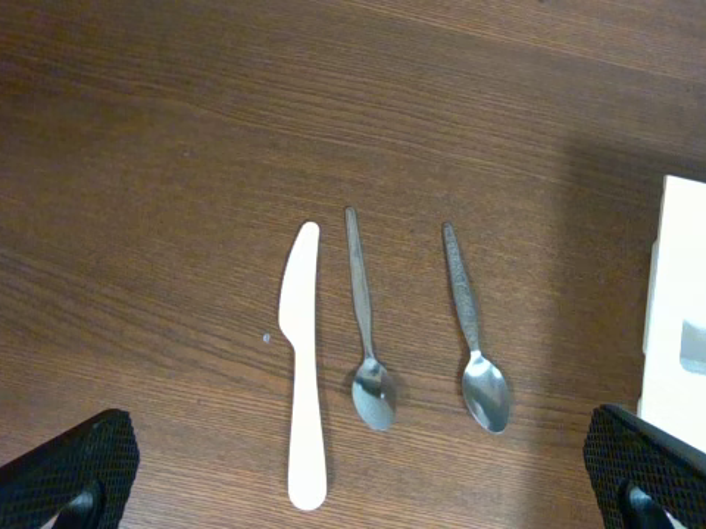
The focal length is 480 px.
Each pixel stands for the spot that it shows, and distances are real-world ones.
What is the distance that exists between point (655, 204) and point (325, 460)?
27.9 centimetres

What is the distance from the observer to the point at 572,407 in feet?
0.972

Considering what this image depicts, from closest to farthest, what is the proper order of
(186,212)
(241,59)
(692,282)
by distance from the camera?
(692,282), (186,212), (241,59)

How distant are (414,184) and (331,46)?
4.67 inches

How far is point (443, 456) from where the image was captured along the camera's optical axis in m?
0.289

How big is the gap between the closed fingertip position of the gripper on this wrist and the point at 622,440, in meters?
0.048

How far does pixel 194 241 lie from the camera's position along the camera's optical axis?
1.026 ft

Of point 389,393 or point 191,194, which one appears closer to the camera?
point 389,393

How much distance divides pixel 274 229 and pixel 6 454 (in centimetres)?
20.8

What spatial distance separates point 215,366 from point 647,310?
11.11 inches

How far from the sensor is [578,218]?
0.320 metres

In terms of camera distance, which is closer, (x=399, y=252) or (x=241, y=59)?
(x=399, y=252)

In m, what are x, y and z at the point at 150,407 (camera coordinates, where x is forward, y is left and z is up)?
(0.292, 0.123, -0.087)

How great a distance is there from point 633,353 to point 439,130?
0.196 meters

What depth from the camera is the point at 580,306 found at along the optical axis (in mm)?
309

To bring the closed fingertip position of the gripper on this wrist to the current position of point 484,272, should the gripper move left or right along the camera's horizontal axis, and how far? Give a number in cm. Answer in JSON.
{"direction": "right", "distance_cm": 8.5}

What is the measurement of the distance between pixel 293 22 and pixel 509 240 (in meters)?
0.219

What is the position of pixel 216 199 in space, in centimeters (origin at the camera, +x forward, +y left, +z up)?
(31.9, 9.0, 4.3)

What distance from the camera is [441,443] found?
0.291 meters

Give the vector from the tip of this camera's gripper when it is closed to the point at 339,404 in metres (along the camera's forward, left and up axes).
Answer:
(0.199, 0.010, -0.053)

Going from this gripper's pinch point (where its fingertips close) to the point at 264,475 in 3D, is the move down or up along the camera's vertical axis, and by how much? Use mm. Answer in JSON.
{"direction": "down", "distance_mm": 92}

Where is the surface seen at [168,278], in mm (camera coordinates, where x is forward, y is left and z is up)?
(308, 118, -9)

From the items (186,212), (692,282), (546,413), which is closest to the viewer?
(692,282)

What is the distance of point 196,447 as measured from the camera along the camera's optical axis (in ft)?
0.946

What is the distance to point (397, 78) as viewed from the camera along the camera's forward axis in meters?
0.338

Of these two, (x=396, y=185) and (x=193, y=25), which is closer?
(x=396, y=185)

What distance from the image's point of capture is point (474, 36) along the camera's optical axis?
346mm
